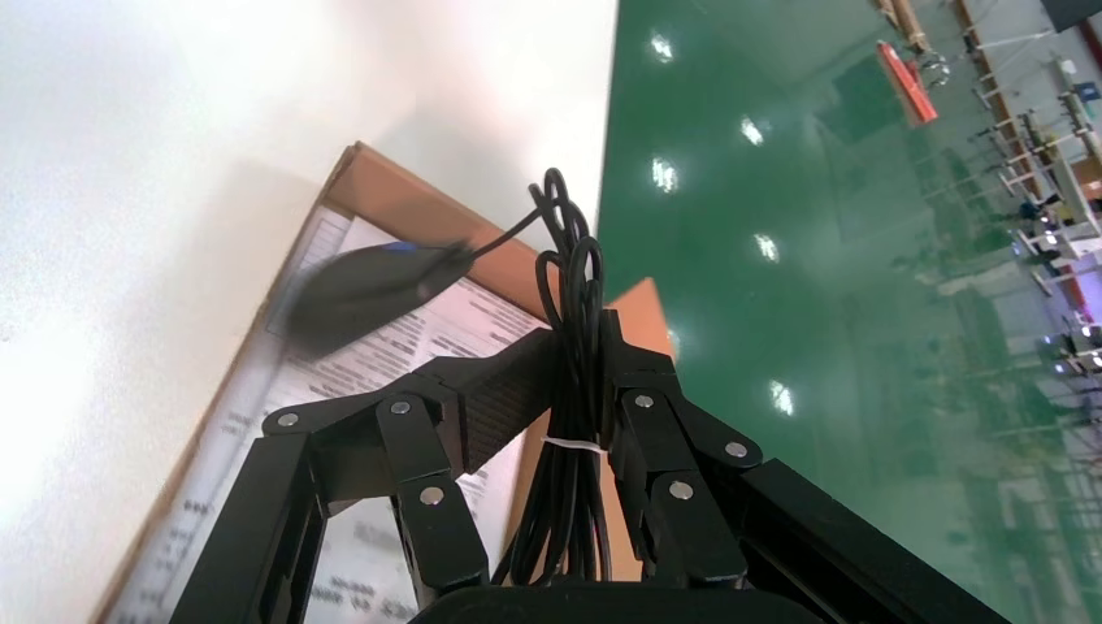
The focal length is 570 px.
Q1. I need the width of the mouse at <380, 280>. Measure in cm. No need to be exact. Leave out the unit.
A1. 4

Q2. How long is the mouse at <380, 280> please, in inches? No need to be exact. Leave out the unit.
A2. 3

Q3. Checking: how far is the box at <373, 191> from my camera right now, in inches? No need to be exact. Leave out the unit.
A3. 11

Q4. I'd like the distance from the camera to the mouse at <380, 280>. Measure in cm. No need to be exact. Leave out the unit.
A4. 27

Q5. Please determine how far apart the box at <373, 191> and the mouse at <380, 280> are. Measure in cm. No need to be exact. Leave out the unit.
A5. 4

